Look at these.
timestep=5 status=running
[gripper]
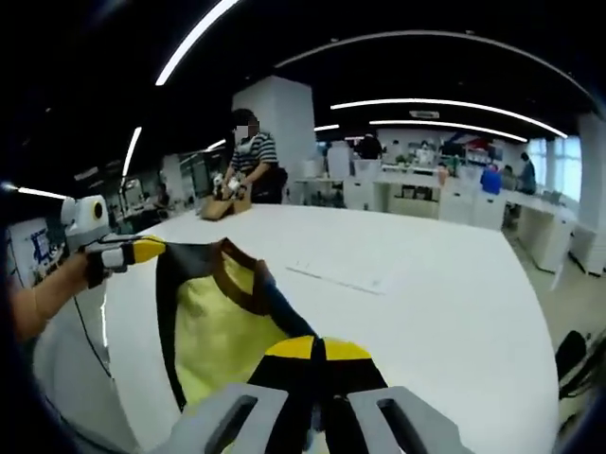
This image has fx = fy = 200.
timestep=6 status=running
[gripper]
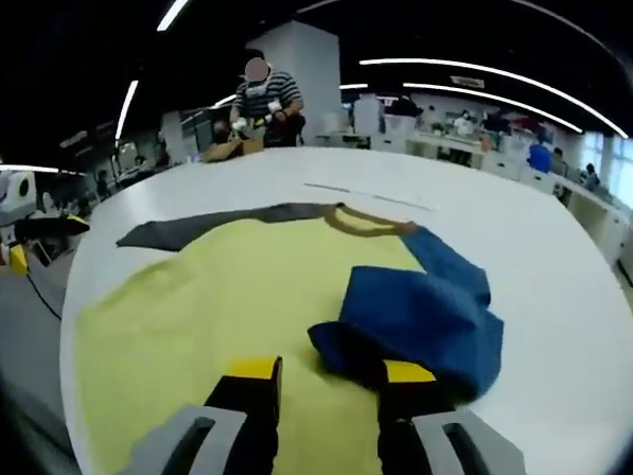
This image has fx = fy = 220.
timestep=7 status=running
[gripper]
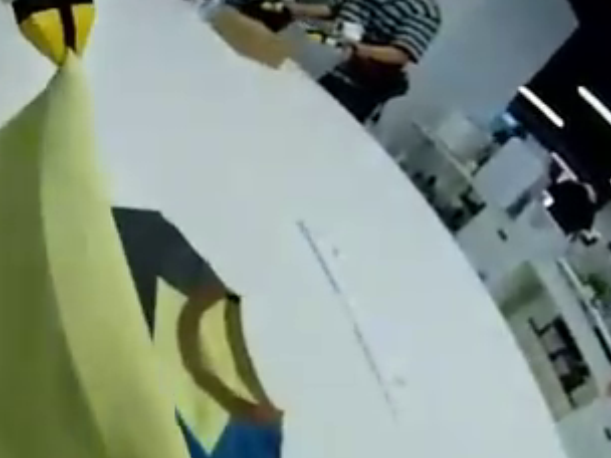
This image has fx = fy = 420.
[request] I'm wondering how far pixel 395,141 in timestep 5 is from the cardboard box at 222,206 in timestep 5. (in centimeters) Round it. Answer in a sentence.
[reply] The direct distance between the cardboard box at 222,206 in timestep 5 and pixel 395,141 in timestep 5 works out to 499 centimetres.
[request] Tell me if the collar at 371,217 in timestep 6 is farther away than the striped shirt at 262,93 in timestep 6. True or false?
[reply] False.
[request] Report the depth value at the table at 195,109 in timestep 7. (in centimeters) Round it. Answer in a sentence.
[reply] The table at 195,109 in timestep 7 has a depth from the camera of 69 centimetres.
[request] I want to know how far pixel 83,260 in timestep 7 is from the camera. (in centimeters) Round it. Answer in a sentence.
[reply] From the lens, pixel 83,260 in timestep 7 is about 16 centimetres away.
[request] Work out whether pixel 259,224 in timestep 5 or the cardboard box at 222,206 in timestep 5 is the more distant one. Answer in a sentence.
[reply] Measured from the camera, the farther of pixel 259,224 in timestep 5 and the cardboard box at 222,206 in timestep 5 is the cardboard box at 222,206 in timestep 5.
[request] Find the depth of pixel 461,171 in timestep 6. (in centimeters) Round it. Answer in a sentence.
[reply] The distance from the camera to pixel 461,171 in timestep 6 is 63 centimetres.
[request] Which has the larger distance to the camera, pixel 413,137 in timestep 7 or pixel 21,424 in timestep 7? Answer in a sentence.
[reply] For pixel 413,137 in timestep 7 versus pixel 21,424 in timestep 7, the deeper object is pixel 413,137 in timestep 7.
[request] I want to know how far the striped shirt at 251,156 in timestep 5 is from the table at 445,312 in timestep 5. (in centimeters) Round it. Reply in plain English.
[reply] Straight-line distance, the striped shirt at 251,156 in timestep 5 to the table at 445,312 in timestep 5: 158 centimetres.
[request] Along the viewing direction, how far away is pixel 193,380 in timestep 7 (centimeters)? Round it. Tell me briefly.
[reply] Pixel 193,380 in timestep 7 sits 29 centimetres from the camera.
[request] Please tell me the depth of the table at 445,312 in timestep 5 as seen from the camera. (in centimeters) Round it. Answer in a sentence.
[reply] From the look of it, the table at 445,312 in timestep 5 is 33 centimetres from the camera.
